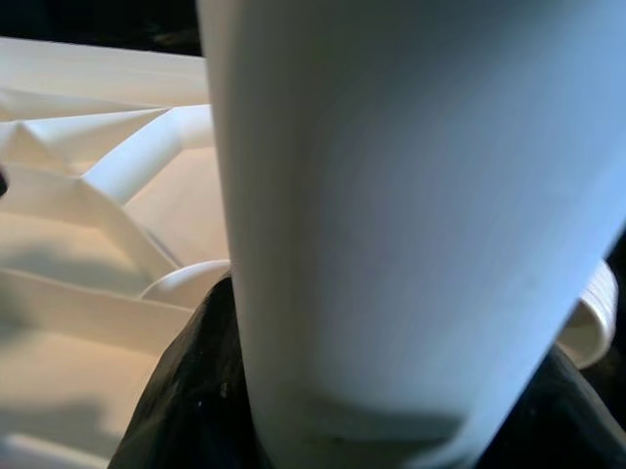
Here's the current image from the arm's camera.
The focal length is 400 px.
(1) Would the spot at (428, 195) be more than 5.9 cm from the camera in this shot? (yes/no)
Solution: no
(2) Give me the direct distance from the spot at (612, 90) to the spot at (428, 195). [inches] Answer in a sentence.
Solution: The actual distance between the spot at (612, 90) and the spot at (428, 195) is close to 0.8 in.
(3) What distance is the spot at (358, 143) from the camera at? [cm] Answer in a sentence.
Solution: Along the camera's viewing axis, the spot at (358, 143) is 4.4 cm out.
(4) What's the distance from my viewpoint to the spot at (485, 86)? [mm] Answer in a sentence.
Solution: In camera coordinates, the spot at (485, 86) has a depth of 41 mm.
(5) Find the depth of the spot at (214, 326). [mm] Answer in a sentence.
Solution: The spot at (214, 326) appears at a camera distance of 64 mm.
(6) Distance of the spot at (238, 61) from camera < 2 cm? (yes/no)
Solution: no
